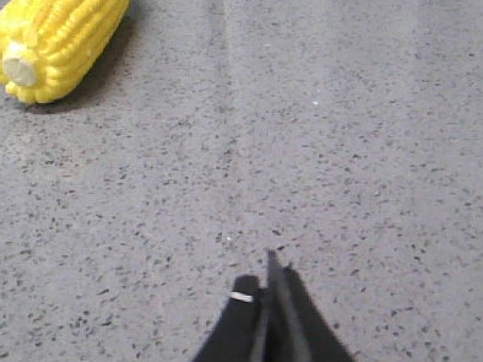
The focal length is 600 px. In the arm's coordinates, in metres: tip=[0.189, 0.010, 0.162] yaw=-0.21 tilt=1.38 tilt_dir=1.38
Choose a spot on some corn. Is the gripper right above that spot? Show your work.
Corn: pixel (43, 42)
Going straight down, the gripper lands: below the image
Gap right in the image ≈ -0.108 m
Gap up in the image ≈ 0.191 m
Image right, in the arm's axes = (cos(yaw), sin(yaw)) = (cos(-0.21), sin(-0.21)) = (0.978, -0.208)
Image up, in the arm's axes = (-sin(yaw), cos(yaw)) = (0.208, 0.978)
Move = gap right * image right + gap up * image up = -0.108 * (0.978, -0.208) + 0.191 * (0.208, 0.978) = (-0.066, 0.209) m
Target = tip + move = (0.189, 0.010) + (-0.066, 0.209) = (0.123, 0.219) m
Length of the move = sqrt((-0.066)^2 + 0.209^2) = 0.219 m
Lined up (within 0.02 m)? 0.219 >= 0.02, so no
